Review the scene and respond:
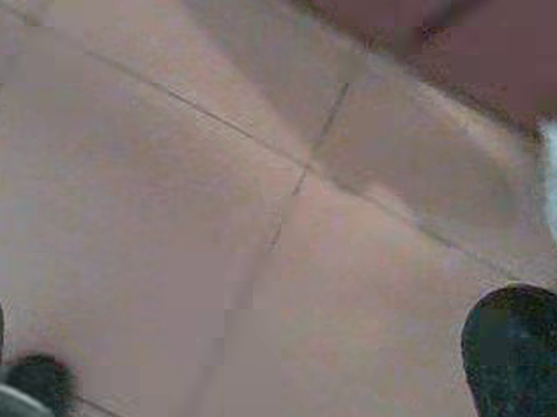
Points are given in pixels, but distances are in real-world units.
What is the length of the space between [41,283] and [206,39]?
0.28 m

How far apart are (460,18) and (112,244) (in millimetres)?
355

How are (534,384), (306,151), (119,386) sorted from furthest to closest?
(306,151)
(119,386)
(534,384)

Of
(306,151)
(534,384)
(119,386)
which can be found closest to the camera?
(534,384)

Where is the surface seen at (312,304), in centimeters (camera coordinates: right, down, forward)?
(3.1, 9.3, 69.7)

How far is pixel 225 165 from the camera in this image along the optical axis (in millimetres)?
685

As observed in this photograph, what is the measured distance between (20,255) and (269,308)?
23.9cm

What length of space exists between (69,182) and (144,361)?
178 mm

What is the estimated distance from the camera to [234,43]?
70.2 centimetres

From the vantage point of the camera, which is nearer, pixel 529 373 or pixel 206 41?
pixel 529 373

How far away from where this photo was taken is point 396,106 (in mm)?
746

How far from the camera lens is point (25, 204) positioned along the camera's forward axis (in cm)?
62.3

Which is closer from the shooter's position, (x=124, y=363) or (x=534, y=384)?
(x=534, y=384)

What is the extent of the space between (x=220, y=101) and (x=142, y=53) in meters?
0.09

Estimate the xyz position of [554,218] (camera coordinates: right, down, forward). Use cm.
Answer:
(23.4, 1.0, 66.0)

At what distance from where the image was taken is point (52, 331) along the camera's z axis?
24.29 inches

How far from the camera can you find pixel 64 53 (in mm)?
649

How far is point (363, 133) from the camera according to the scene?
732 millimetres

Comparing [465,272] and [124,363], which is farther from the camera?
[465,272]

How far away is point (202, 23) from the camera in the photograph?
694mm

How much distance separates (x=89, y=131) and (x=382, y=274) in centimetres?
31.6

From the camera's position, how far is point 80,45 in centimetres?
65.5

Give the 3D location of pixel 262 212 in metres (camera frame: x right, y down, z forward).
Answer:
(-0.017, 0.005, 0.691)
